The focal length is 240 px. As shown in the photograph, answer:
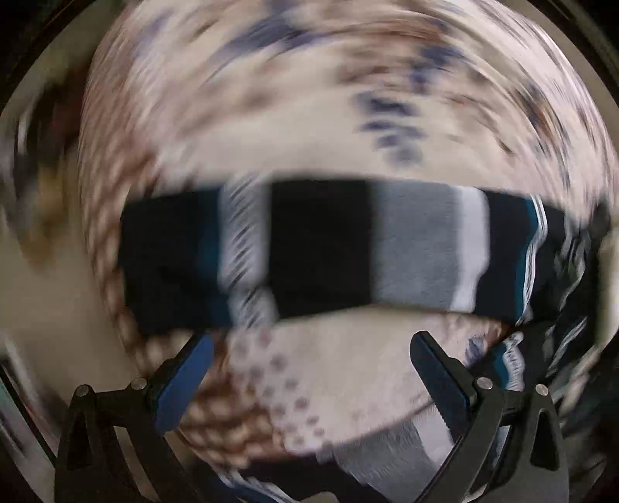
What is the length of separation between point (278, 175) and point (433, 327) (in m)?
0.161

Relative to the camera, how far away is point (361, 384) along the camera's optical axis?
0.161 meters

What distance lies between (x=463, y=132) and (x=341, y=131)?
0.121 m

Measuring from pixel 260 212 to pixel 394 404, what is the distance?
18.3 centimetres

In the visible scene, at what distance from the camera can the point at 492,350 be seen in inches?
7.05

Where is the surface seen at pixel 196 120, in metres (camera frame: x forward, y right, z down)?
(0.127, -0.078, -0.100)

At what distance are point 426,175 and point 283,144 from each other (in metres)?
0.107

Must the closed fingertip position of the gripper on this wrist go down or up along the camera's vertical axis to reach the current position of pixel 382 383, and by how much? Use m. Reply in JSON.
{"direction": "down", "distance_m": 0.058}

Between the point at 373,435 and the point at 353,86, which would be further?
the point at 373,435

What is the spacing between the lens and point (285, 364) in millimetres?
153

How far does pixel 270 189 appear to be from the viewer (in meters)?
0.138

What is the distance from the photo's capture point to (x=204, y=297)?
0.458ft

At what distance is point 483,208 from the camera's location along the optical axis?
0.508 ft

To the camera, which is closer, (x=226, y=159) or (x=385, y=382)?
(x=226, y=159)

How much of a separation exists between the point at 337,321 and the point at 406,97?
0.608ft

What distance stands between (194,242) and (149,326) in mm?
72

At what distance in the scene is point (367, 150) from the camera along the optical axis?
14.6 centimetres

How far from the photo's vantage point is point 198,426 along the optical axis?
5.82 inches

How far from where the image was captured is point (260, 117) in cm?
13.3

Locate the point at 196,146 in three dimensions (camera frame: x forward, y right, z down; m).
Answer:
(0.130, -0.076, -0.079)

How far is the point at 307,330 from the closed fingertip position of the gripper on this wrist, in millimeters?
23

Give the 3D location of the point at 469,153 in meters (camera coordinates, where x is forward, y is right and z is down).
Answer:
(0.158, 0.141, -0.099)

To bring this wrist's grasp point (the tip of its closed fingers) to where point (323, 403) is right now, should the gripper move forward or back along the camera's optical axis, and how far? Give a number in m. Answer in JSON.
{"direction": "forward", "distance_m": 0.028}

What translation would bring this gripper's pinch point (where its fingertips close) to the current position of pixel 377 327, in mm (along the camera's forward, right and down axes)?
(28, 47, 9)
